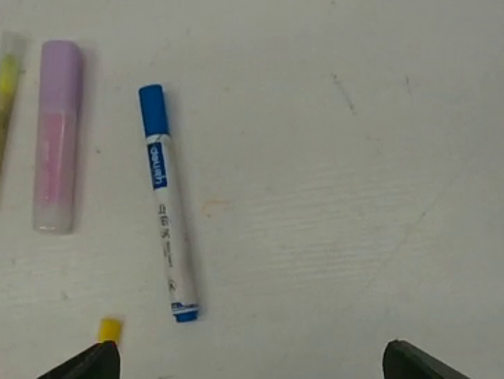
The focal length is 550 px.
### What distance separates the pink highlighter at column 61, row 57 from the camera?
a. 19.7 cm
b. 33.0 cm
b

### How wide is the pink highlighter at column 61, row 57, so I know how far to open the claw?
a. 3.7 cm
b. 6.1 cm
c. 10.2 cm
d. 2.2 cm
d

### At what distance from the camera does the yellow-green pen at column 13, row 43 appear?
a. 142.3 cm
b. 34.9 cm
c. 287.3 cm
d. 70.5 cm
b

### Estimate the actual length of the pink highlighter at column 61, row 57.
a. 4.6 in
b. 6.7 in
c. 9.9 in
a

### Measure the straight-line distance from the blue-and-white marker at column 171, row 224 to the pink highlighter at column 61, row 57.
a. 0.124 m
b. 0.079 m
a

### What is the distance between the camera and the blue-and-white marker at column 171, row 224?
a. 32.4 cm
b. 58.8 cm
a

